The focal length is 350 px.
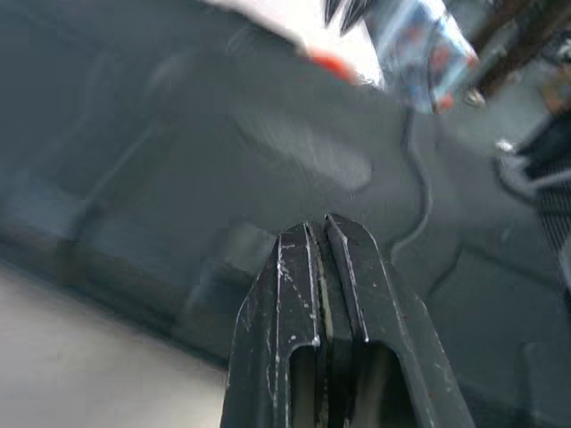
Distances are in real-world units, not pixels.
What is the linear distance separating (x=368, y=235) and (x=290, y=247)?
0.016 m

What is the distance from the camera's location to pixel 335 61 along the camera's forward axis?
27.2cm

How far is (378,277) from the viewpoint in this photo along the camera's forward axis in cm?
6.3

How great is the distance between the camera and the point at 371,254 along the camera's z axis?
6.8cm

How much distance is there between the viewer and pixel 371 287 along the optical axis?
6.1 cm

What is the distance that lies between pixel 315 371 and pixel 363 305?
13 millimetres

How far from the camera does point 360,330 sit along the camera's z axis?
0.054m

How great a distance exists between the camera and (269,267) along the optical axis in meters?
0.070

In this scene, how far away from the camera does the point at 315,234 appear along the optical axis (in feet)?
0.260

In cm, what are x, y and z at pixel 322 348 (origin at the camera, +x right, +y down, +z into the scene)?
(0.6, 2.1, 5.5)

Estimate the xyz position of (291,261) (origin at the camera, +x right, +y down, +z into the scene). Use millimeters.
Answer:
(1, 9, 68)

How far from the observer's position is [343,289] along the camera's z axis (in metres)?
0.062

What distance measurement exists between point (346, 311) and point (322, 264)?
0.012m

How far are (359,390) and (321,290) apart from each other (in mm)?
17

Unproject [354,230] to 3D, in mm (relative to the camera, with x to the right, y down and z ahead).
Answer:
(15, 3, 74)

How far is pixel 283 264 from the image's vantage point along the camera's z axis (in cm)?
6.7
